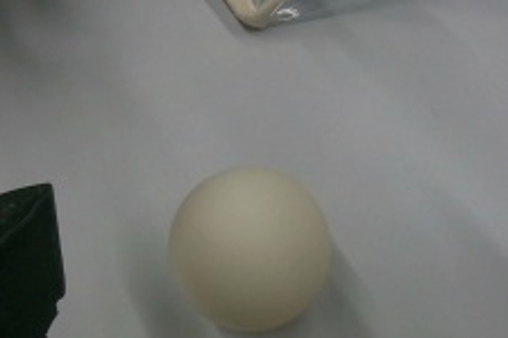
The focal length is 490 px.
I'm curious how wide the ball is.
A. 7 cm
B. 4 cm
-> B
